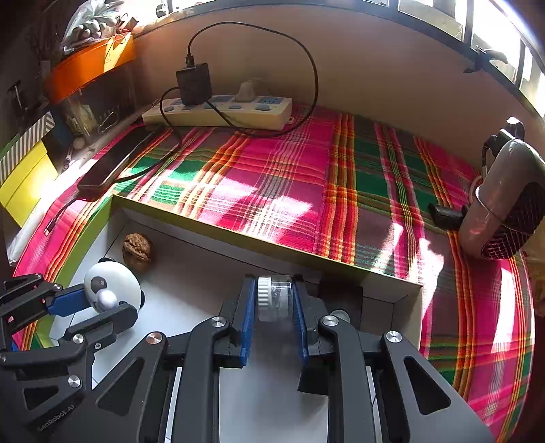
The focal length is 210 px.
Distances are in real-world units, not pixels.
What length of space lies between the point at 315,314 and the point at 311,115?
0.31 metres

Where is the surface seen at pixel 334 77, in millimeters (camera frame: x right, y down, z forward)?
(105, -251, 273)

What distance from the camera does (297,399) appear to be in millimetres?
92

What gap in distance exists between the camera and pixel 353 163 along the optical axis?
0.22m

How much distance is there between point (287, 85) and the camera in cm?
30.9

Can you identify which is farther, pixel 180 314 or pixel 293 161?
pixel 293 161

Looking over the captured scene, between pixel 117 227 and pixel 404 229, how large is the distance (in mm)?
265

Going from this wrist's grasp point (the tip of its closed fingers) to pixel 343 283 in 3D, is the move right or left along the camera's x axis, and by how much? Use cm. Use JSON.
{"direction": "right", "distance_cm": 4.1}

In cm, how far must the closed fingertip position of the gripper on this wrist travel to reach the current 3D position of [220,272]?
3.9

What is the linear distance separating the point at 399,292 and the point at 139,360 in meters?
0.14

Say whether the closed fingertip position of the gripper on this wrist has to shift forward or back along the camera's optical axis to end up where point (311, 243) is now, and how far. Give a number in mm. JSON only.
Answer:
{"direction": "forward", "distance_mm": 27}

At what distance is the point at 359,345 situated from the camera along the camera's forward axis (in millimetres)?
63

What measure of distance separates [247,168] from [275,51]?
24.5 cm

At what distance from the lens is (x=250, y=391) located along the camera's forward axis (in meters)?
0.10

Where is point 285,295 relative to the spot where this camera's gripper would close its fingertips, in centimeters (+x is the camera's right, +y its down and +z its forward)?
(0.6, -0.2, -2.6)

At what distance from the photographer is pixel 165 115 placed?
0.898ft

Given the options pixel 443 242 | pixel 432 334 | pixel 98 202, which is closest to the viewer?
pixel 432 334

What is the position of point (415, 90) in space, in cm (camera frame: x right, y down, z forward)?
(23.7, -22.7, 22.9)

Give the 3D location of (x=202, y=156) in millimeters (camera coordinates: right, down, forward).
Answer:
(-81, -83, 225)

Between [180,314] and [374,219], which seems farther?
[374,219]

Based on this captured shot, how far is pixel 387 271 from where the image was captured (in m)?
0.14

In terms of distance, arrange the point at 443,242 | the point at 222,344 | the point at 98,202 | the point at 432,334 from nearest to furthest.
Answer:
the point at 222,344 < the point at 432,334 < the point at 443,242 < the point at 98,202

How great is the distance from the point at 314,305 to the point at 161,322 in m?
0.10

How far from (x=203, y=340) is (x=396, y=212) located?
0.19 metres

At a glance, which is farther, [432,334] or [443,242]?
[443,242]

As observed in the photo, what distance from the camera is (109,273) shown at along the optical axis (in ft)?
0.34

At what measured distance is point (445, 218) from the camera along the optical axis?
0.550 feet
